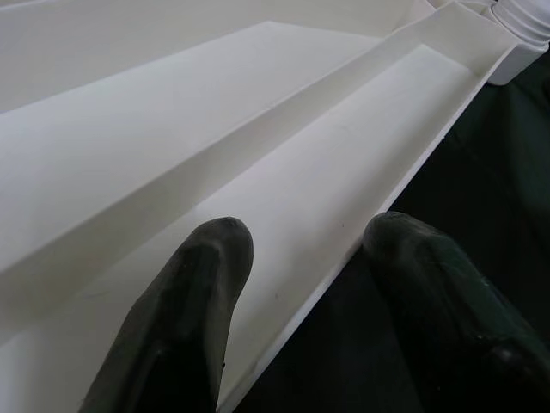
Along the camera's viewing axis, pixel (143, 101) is 18.1 centimeters out.
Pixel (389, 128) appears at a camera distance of 21.3 centimeters.
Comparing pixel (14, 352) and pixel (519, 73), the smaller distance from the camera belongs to pixel (14, 352).
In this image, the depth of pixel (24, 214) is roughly 12.7 centimeters.
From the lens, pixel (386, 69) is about 25.1 centimeters away.
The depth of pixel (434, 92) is 25.0 centimeters.
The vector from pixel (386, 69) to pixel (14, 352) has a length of 25.8 centimeters.
